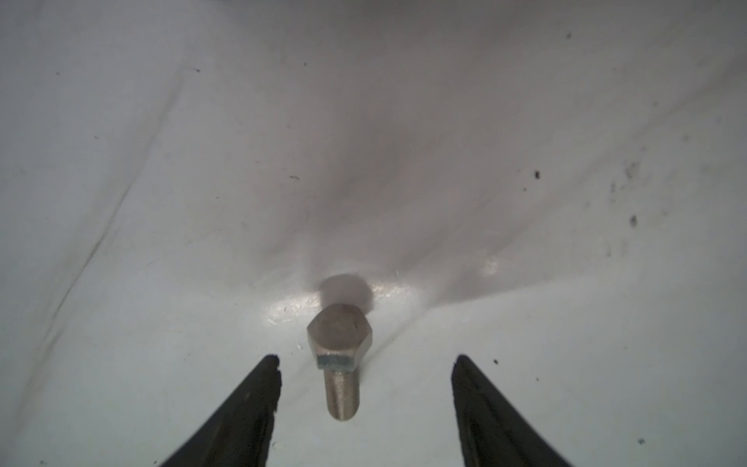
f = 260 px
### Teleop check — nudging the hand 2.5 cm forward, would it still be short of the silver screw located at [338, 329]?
No.

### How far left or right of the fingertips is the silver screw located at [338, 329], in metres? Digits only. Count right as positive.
-0.01

